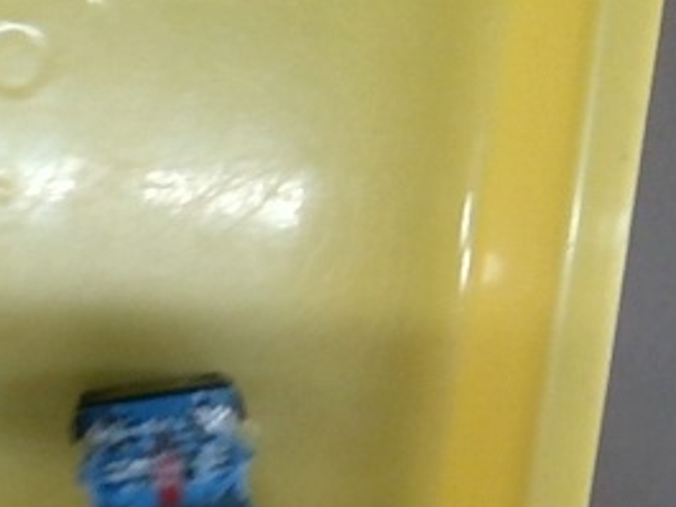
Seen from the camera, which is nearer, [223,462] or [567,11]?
[223,462]

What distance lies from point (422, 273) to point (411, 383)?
0.085 ft

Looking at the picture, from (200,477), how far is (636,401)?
11.5 centimetres

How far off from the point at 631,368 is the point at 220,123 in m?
0.116

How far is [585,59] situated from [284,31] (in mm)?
65

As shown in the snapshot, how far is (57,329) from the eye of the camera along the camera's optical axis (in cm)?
21.8

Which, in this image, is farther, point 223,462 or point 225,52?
point 225,52

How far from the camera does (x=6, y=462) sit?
0.705 feet

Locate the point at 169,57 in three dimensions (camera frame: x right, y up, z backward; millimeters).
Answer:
(-38, 44, -225)

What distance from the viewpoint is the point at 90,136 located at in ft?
0.723

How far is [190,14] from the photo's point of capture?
226mm

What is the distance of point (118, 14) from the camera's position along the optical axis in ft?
0.730

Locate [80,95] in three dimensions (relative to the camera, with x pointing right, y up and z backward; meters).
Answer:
(-0.058, 0.035, -0.220)

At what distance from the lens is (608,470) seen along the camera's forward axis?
0.825 ft

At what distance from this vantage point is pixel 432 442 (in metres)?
0.238

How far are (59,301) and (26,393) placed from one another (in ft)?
0.074

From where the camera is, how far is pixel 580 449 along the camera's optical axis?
219 millimetres

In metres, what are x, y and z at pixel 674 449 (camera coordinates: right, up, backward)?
(0.082, -0.049, -0.255)

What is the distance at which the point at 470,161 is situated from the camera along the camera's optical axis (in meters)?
0.241
